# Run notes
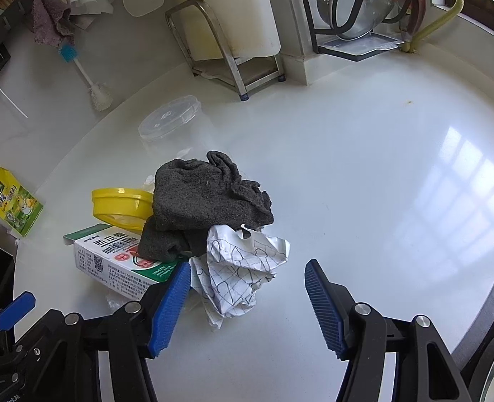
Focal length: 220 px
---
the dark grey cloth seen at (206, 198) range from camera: 12.8 cm
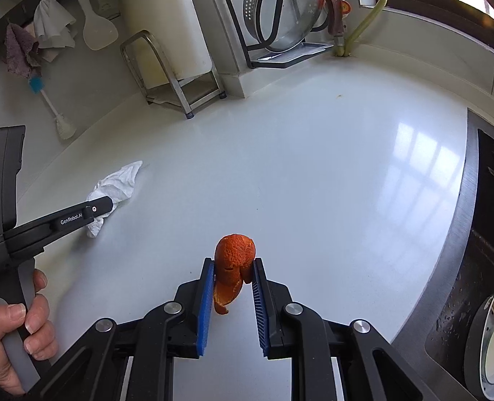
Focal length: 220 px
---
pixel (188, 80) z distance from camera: 29.3 cm
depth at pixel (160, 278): 16.3 cm
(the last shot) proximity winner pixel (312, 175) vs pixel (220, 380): Pixel (220, 380)
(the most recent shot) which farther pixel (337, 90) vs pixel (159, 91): Pixel (159, 91)
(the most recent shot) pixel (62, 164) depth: 37.5 cm
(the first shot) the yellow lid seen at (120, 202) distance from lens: 14.7 cm
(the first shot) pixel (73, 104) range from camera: 32.0 cm
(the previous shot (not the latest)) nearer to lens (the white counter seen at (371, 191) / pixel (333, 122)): The white counter seen at (371, 191)
